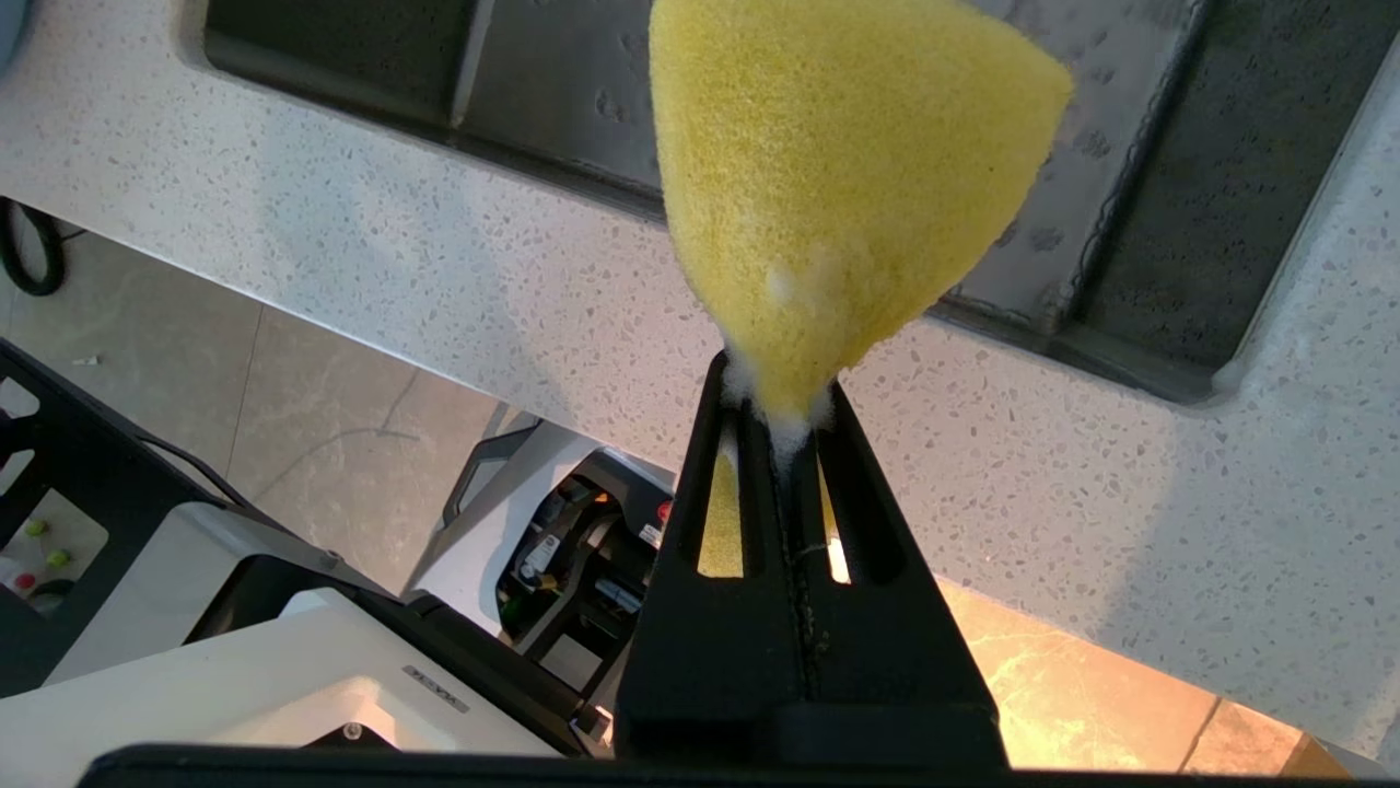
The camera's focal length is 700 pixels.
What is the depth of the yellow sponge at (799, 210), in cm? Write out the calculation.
Actual size ~ 4.9 cm
Opposite edges: (667, 210), (1015, 210)
Size in the image = 1015 - 667 = 348 px
Depth = focal length * actual size / size in the image = 700 * 4.9 / 348 = 9.9 cm
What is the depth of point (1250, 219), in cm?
29.9
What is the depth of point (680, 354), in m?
0.313
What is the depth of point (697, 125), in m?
0.095
